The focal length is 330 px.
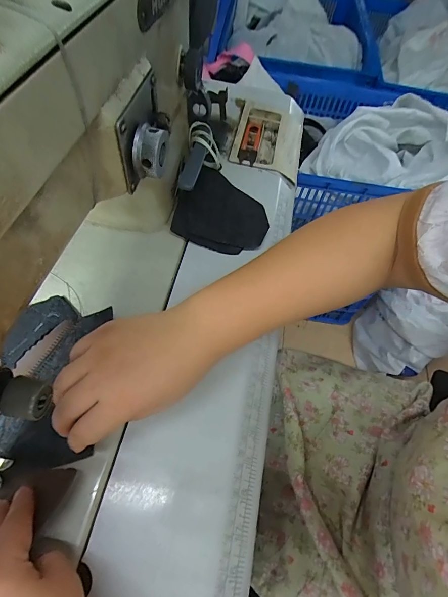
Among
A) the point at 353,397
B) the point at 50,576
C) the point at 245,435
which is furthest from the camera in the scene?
the point at 353,397

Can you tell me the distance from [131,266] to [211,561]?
0.273 m

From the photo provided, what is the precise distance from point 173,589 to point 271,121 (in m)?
0.572

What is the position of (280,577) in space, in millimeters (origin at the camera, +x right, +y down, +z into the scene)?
(64, 316, 375)

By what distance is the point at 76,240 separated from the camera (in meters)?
0.373

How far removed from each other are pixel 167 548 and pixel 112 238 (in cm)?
29.8

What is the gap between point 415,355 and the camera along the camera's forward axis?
3.092 feet

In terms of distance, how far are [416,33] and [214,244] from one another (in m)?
1.486

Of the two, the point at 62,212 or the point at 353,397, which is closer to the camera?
the point at 62,212

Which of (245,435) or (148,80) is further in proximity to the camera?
(245,435)

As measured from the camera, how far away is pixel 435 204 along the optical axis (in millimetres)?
246

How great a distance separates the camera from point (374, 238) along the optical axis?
0.286m

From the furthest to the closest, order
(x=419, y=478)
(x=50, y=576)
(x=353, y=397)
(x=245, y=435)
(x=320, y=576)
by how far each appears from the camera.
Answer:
(x=353, y=397) → (x=320, y=576) → (x=245, y=435) → (x=419, y=478) → (x=50, y=576)

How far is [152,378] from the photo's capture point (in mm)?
235

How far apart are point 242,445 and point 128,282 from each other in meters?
0.198

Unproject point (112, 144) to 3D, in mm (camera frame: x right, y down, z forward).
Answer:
(-76, -104, 224)

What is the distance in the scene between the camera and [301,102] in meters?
0.903

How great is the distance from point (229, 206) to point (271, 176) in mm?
92

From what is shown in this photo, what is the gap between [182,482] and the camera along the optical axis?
0.871 feet

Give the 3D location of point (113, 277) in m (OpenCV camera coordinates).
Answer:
(-0.118, -0.022, 0.353)

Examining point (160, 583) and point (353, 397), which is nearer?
point (160, 583)

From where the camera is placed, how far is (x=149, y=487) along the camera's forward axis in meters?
0.261

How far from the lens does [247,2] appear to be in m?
1.342
